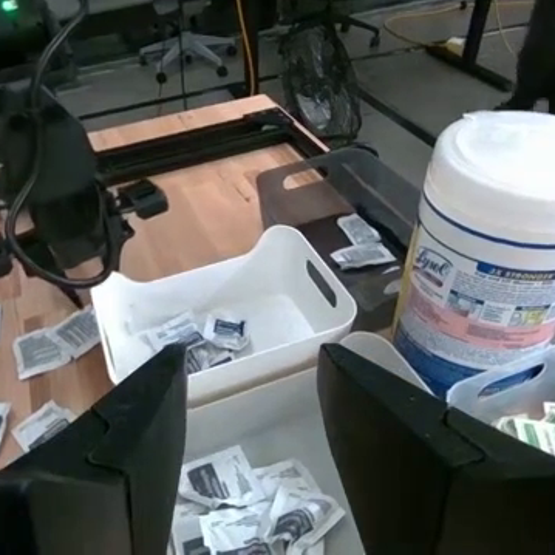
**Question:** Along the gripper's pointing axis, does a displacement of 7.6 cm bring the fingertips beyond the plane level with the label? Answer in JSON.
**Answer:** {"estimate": false}

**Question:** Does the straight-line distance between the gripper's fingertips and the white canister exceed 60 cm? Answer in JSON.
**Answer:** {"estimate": false}

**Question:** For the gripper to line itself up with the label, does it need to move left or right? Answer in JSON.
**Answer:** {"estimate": "right"}

